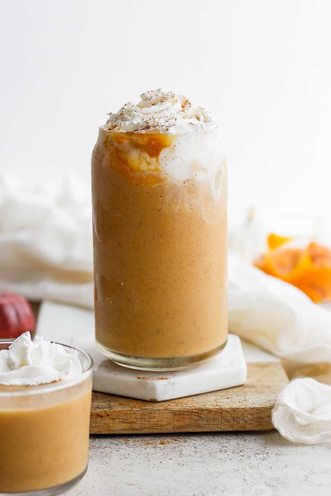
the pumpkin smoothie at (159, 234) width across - 72 millimeters
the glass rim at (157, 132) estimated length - 66 millimeters
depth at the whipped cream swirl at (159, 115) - 521 millimeters
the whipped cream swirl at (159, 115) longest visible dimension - 55 millimeters
